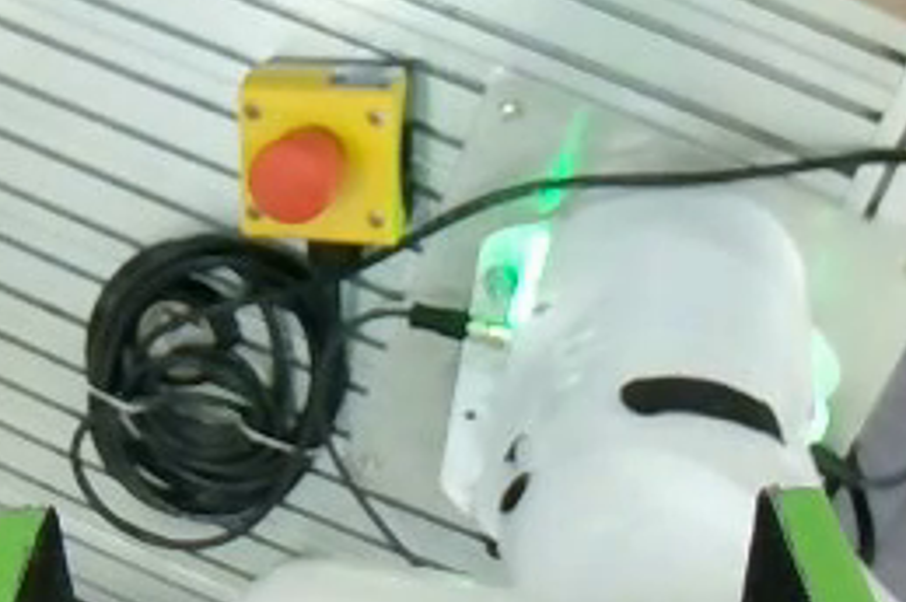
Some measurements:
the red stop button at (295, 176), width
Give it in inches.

Roughly 1.5 inches

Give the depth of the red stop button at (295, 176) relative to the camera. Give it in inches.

Roughly 21.0 inches

